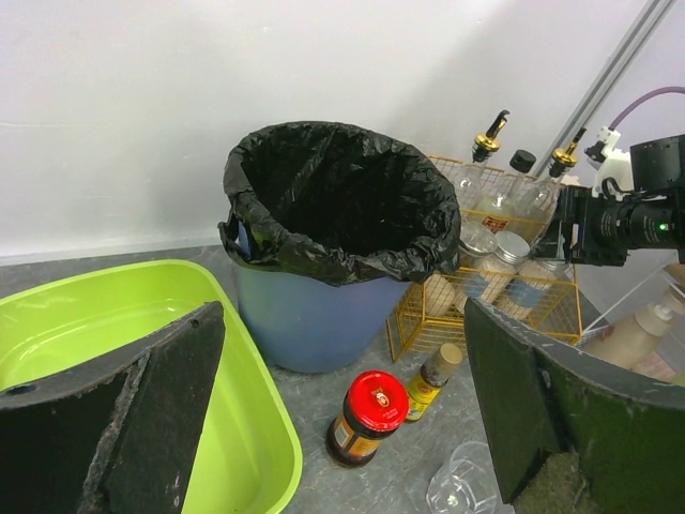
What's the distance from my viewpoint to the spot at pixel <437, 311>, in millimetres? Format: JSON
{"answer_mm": 671}
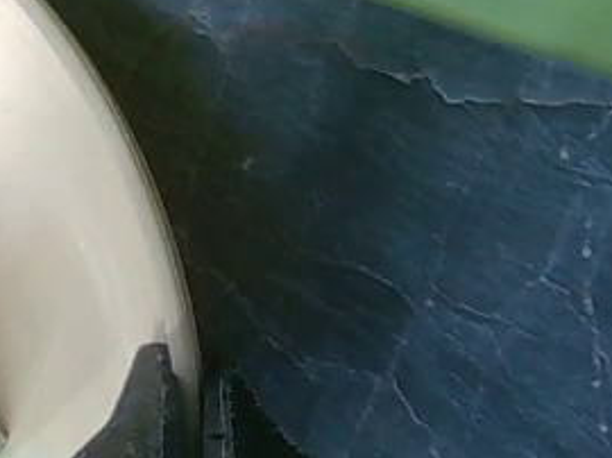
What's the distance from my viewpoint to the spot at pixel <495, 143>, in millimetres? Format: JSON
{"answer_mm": 141}
